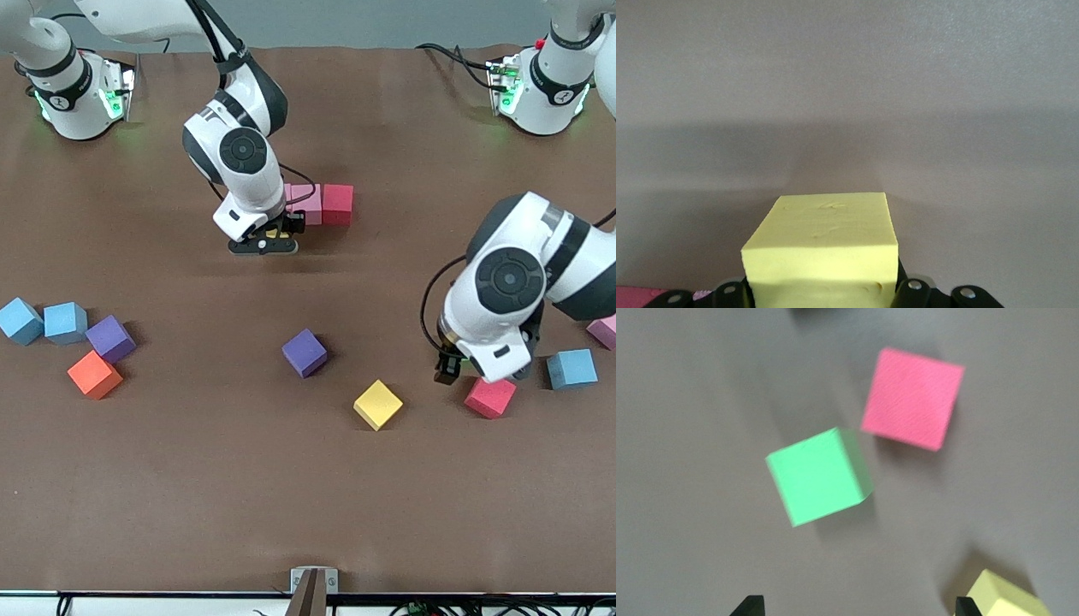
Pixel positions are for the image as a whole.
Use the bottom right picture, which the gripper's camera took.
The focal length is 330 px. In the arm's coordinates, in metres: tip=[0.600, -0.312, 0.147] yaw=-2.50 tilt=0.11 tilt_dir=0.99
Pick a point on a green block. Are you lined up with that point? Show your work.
Green block: pixel (819, 475)
Going straight down, the gripper lands at: (886, 537)
Gap right in the picture ≈ -0.045 m
Gap up in the picture ≈ 0.065 m
Picture right, in the arm's axes = (cos(yaw), sin(yaw)) = (cos(-2.50), sin(-2.50)) = (-0.801, -0.598)
Picture up, in the arm's axes = (-sin(yaw), cos(yaw)) = (0.598, -0.801)
Move = gap right × picture right + gap up × picture up = -0.045 × (-0.801, -0.598) + 0.065 × (0.598, -0.801) = (0.075, -0.025) m
New position = tip + move = (0.600, -0.312) + (0.075, -0.025) = (0.675, -0.337) m
Distance to move = √(0.075² + (-0.025)²) = 0.079 m
Lined up (within 0.02 m)? 0.079 ≥ 0.02, so no
